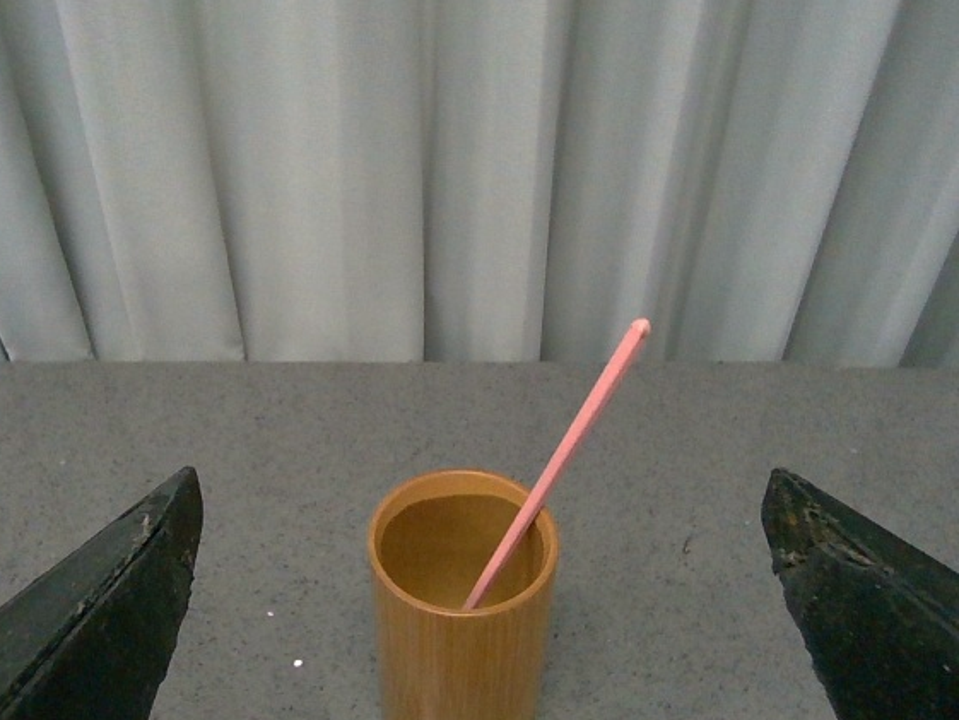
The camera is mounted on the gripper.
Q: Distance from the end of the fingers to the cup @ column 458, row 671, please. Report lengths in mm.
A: About 213 millimeters from the cup @ column 458, row 671.
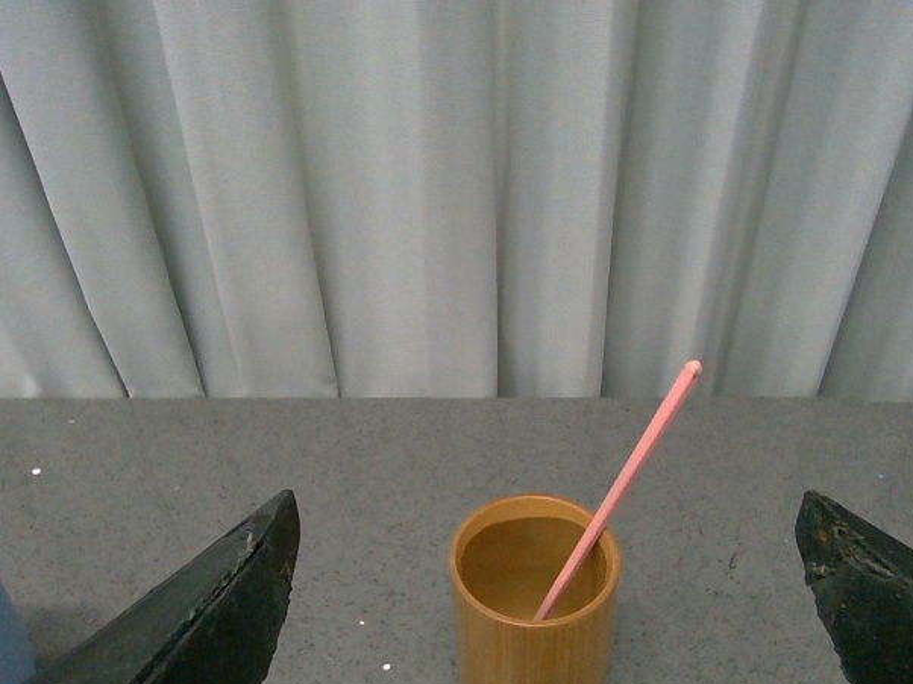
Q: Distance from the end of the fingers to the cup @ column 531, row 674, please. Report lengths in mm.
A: About 212 millimeters from the cup @ column 531, row 674.
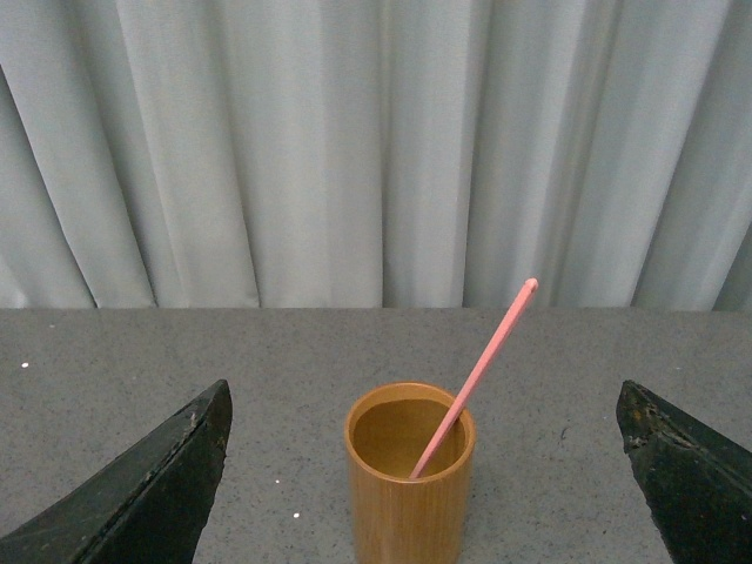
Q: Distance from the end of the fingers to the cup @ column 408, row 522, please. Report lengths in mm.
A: About 214 millimeters from the cup @ column 408, row 522.
